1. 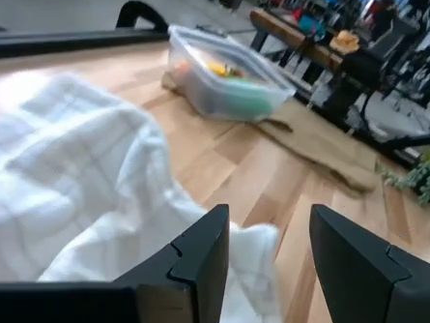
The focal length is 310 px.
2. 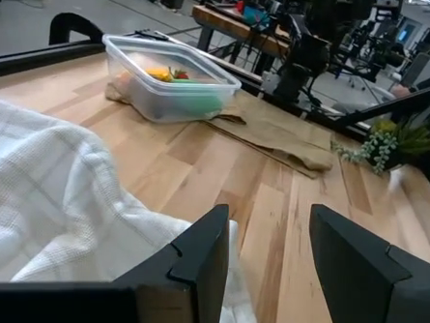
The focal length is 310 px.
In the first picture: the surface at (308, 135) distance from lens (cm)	55.4
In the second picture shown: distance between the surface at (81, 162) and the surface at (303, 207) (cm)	27.4
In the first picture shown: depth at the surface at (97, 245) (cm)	18.7
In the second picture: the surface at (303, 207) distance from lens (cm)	40.0
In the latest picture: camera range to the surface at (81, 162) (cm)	23.9
